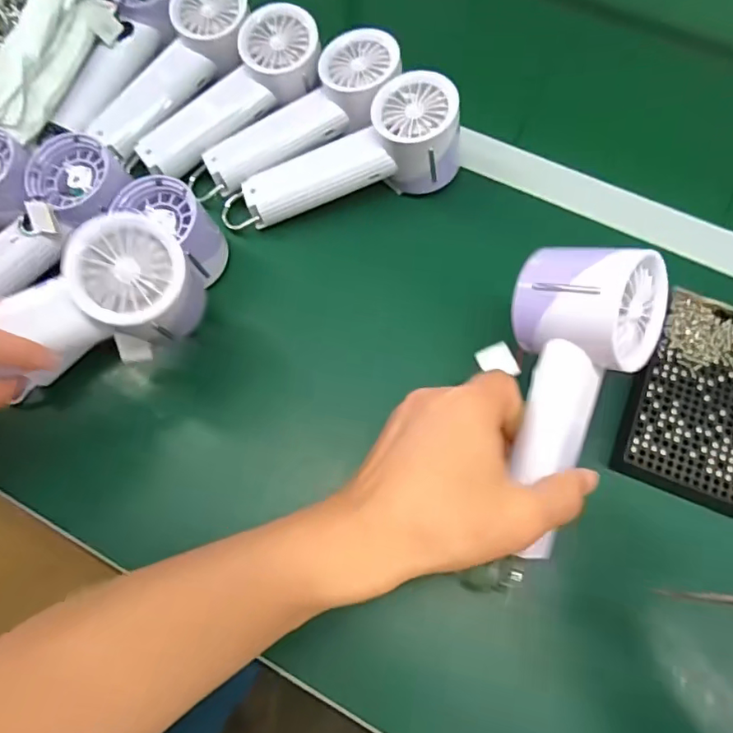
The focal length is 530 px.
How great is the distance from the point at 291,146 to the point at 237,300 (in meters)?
0.132

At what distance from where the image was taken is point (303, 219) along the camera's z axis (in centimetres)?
44.5

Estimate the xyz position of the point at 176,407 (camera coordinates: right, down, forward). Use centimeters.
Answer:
(-15.6, 3.4, 43.9)

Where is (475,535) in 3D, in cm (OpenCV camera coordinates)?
(4.9, 7.7, 23.9)

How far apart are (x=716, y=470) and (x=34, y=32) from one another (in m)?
0.603

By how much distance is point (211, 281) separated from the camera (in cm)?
40.8

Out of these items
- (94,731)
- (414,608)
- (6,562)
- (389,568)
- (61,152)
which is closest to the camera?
(389,568)

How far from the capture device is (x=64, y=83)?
0.451m

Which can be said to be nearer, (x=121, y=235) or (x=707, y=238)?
(x=121, y=235)

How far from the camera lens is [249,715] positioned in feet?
1.430

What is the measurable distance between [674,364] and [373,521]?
0.844 ft

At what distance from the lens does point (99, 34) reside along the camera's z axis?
45.8cm

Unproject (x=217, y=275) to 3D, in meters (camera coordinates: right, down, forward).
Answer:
(-0.114, -0.070, 0.415)

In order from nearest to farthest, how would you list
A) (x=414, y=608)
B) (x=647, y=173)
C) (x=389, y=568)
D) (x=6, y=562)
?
1. (x=389, y=568)
2. (x=414, y=608)
3. (x=6, y=562)
4. (x=647, y=173)

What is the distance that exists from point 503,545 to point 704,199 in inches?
17.78

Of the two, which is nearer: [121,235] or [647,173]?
[121,235]

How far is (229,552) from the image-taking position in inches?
10.45

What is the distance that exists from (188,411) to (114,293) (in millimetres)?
165

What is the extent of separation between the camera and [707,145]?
50.0cm

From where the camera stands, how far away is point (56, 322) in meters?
0.300

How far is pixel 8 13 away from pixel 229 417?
1.254ft

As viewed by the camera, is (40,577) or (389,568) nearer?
(389,568)

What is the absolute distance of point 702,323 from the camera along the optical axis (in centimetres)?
37.7
